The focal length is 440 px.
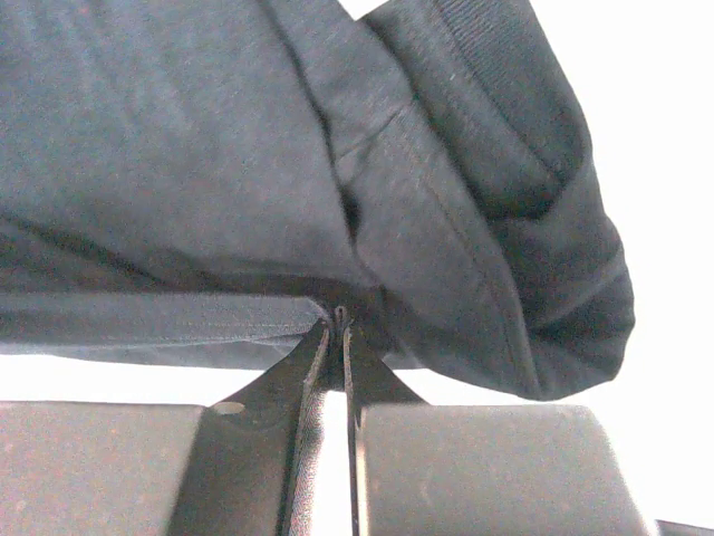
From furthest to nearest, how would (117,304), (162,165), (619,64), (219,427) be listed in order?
(117,304), (162,165), (619,64), (219,427)

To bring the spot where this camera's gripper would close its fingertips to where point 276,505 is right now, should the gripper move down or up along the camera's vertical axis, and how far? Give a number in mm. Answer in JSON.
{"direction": "down", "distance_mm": 23}

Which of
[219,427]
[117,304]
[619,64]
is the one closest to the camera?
[219,427]

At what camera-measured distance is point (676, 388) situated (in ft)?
0.47

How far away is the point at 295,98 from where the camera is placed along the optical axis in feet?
0.38

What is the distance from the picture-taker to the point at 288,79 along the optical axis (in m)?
0.11

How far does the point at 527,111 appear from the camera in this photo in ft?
0.33

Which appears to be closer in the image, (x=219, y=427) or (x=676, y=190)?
(x=219, y=427)

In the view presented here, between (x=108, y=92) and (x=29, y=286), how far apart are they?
0.322 ft

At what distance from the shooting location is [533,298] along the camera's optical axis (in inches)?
4.67

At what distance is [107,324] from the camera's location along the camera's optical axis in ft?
0.58

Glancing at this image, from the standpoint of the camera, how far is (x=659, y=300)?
0.13 metres

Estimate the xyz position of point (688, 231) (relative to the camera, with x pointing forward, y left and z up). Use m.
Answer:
(0.112, -0.086, 0.011)

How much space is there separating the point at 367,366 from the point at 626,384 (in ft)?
0.35

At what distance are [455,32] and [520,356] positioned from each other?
0.266ft

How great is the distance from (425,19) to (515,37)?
0.067ft

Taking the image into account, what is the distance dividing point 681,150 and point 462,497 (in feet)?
0.36

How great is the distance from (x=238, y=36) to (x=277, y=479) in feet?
0.34

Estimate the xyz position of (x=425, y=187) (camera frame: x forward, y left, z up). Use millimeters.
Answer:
(112, -18, 23)

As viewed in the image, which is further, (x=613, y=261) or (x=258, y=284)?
(x=258, y=284)

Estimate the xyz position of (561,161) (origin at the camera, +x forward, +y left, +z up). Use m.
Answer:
(0.102, -0.048, 0.027)

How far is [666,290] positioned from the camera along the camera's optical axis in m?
0.12

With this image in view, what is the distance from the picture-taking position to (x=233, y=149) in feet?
0.43

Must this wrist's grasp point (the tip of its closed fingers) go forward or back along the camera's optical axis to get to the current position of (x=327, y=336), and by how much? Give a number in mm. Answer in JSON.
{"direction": "back", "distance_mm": 24}

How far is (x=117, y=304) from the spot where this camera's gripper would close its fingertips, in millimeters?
92

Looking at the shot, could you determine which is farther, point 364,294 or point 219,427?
point 364,294

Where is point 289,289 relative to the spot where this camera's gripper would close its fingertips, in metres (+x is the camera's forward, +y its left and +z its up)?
(0.004, 0.018, 0.011)
